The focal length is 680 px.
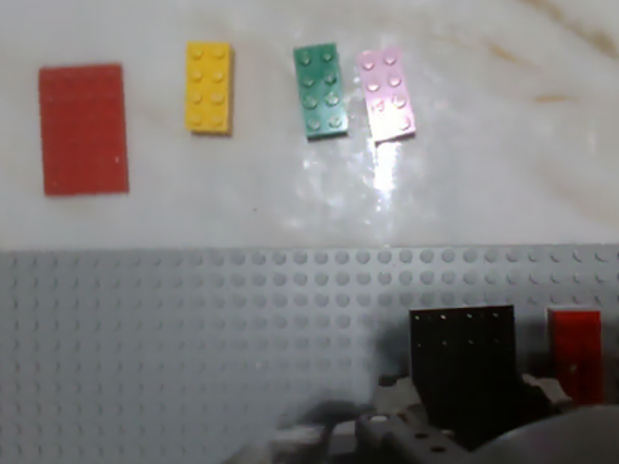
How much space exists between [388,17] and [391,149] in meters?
0.049

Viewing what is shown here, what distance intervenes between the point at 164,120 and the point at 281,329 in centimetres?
9.1

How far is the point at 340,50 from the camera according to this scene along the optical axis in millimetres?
258

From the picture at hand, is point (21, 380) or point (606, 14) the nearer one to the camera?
point (606, 14)

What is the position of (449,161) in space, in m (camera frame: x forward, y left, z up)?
(0.254, -0.053, 0.027)

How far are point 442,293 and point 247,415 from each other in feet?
0.287

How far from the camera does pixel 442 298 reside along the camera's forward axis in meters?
0.253

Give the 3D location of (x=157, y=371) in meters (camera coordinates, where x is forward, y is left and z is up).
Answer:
(0.263, 0.058, -0.054)

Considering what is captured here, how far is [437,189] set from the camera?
0.835ft

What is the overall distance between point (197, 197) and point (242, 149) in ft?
0.083

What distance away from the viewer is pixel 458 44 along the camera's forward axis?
0.832 feet

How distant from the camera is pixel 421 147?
0.255 m

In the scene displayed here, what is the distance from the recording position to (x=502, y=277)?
251mm

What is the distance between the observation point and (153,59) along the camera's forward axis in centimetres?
26.5

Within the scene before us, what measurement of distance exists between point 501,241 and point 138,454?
0.523ft

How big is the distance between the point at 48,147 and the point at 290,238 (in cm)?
9.8

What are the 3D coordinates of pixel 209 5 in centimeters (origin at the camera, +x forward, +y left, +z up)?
(26.3, 3.8, 8.6)

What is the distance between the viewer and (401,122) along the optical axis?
24.7 cm

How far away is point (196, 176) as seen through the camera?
264 millimetres
